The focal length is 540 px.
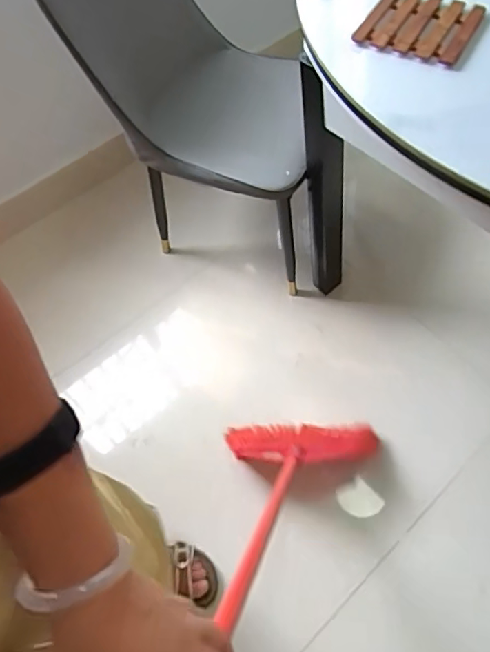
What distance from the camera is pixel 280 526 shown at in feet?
4.046

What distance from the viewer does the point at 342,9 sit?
2.603 feet

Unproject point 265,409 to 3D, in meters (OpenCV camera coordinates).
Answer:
(0.053, 0.191, 1.322)

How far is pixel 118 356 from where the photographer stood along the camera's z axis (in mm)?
1445

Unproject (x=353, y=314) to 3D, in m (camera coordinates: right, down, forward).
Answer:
(0.283, -0.035, 1.395)

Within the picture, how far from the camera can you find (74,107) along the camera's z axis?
1.374 meters

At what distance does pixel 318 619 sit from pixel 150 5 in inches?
53.86

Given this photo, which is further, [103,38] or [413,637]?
[103,38]

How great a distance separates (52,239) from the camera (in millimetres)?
1642

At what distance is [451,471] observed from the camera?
1.200m

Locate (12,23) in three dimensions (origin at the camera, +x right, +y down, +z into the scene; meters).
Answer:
(-0.534, -0.700, 1.212)

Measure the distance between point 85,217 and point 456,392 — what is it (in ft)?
3.780

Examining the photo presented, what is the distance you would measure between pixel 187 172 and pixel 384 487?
80.2 cm

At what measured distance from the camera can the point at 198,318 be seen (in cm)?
144.4

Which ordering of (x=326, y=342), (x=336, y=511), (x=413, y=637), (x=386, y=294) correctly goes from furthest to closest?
(x=386, y=294), (x=326, y=342), (x=336, y=511), (x=413, y=637)

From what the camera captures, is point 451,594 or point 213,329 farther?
point 213,329

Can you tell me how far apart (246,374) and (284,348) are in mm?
114

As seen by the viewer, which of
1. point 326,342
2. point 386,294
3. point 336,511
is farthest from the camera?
point 386,294

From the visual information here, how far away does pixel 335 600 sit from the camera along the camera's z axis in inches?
45.22

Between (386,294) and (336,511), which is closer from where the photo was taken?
(336,511)

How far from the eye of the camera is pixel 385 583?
1157mm

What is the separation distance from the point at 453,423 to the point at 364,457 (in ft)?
0.741

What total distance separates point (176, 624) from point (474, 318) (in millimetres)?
1138
